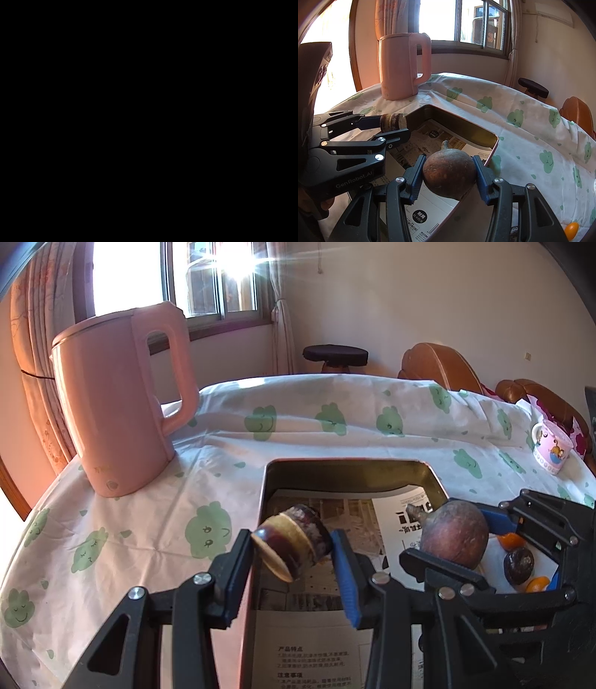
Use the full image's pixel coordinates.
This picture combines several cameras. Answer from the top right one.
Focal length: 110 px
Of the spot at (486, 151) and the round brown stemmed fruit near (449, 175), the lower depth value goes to the round brown stemmed fruit near (449, 175).
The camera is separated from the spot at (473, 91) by 0.314 m.
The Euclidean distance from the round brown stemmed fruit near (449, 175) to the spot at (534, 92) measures 1.996 m.
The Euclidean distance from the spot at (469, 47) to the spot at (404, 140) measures 1.574 m.
